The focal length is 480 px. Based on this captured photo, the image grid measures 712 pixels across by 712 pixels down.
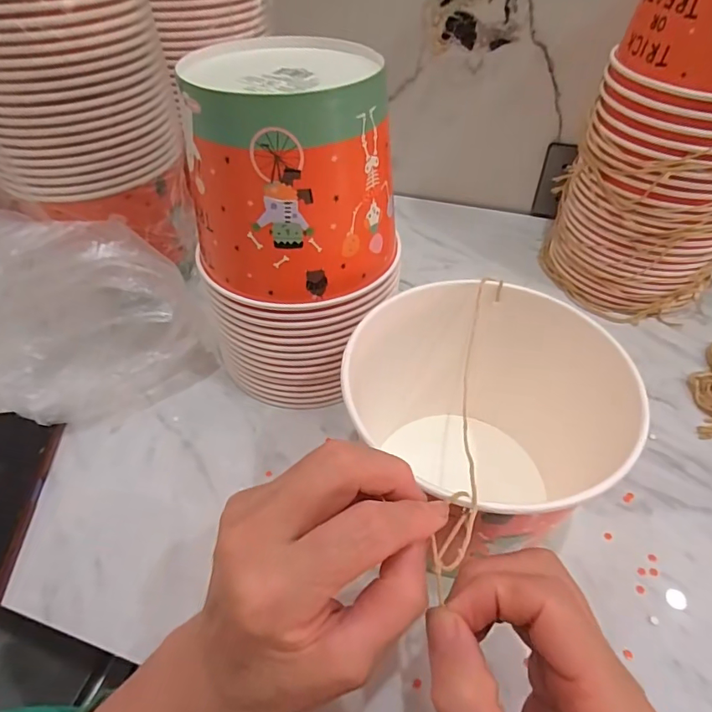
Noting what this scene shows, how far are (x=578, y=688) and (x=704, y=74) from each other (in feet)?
1.379

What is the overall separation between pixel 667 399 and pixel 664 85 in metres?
0.257

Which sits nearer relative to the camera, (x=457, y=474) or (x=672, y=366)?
(x=457, y=474)

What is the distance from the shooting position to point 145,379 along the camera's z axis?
1.408 ft

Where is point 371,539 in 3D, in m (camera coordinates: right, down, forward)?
(0.006, 0.066, 0.174)

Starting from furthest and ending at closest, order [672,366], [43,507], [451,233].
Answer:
1. [451,233]
2. [672,366]
3. [43,507]

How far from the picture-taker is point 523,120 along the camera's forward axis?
1.862 ft

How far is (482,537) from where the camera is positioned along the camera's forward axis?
10.12 inches

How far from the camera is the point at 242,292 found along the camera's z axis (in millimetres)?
347

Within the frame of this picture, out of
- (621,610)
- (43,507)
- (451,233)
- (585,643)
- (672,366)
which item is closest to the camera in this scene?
(585,643)

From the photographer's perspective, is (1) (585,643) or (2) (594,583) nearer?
(1) (585,643)

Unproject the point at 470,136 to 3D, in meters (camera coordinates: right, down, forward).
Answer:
(0.141, -0.269, 0.594)

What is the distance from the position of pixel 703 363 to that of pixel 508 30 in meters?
0.393

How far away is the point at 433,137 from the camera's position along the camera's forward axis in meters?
0.606

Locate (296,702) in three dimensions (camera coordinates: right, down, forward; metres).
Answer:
(-0.023, 0.133, 0.185)

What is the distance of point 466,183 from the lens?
0.631 m

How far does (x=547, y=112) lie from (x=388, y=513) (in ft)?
1.783

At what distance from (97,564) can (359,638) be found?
0.235 meters

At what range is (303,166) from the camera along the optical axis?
0.935ft

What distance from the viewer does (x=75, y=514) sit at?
13.99 inches

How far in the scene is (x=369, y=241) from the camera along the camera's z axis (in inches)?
13.32

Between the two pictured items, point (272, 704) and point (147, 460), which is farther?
point (147, 460)

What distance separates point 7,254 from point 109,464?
180 mm
